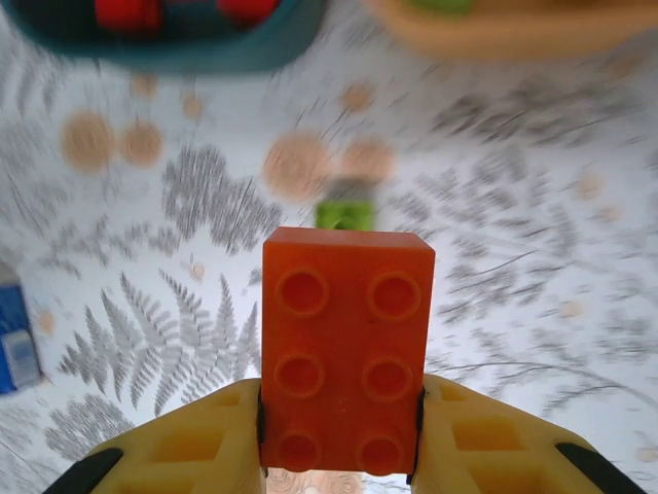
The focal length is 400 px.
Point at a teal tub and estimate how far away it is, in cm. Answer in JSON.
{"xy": [218, 48], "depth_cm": 17.8}
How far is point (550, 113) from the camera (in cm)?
21.4
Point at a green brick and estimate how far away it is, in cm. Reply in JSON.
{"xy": [334, 215], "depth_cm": 21.7}
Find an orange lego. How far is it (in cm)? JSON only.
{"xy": [348, 293], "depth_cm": 7.1}
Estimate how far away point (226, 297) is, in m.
0.26
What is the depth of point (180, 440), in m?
0.07
